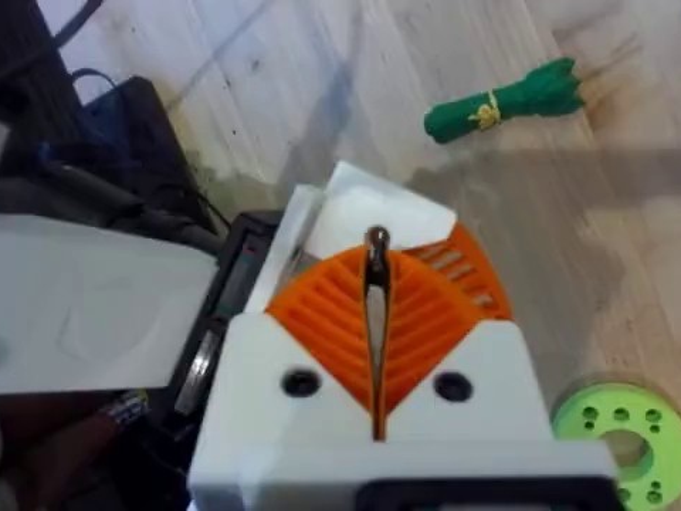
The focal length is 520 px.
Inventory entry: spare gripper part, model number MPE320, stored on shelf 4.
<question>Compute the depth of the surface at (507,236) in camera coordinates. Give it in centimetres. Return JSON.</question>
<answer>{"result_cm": 35.2}</answer>
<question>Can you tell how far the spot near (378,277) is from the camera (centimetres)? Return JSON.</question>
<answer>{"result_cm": 16.5}</answer>
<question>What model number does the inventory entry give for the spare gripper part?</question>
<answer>Model MPE320</answer>
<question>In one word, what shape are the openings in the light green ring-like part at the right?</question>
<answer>Round</answer>
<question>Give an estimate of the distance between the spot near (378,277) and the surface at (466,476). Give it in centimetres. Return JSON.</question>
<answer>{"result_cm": 8.2}</answer>
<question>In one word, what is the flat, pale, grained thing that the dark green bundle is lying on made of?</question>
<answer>Wood</answer>
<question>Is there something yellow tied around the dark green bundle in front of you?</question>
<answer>Yes, a yellow tie is wrapped around it.</answer>
